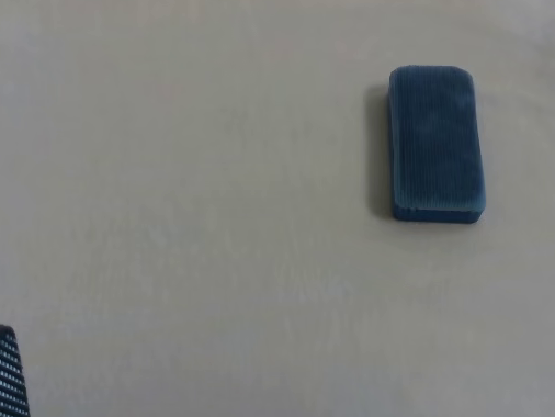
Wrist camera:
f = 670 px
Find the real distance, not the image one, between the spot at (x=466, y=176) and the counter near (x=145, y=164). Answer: around 20.7 cm
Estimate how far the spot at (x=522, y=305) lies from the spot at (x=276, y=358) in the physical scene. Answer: around 14.6 cm
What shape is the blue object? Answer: It is a rectangular block with rounded corners.
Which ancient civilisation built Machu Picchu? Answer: Machu Picchu was built by the Inca, in what is now Peru.
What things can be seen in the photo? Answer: A blue block-like eraser, a pale surface, and part of a dark gripper finger.
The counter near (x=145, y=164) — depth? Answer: around 44.6 cm
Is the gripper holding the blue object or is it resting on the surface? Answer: It is resting on the surface, not held by the gripper.
